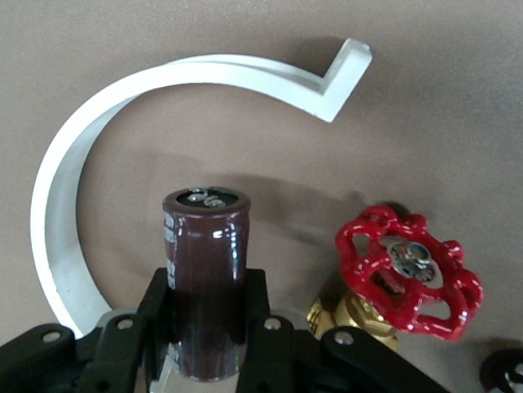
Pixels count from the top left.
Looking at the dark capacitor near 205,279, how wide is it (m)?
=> roughly 0.026 m
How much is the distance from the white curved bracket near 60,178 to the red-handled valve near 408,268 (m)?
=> roughly 0.141 m
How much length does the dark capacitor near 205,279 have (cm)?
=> roughly 6.5 cm
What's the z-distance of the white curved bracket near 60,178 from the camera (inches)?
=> roughly 6.9 in
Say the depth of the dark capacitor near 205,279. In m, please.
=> roughly 0.132 m
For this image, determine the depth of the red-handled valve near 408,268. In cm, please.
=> roughly 14.0 cm
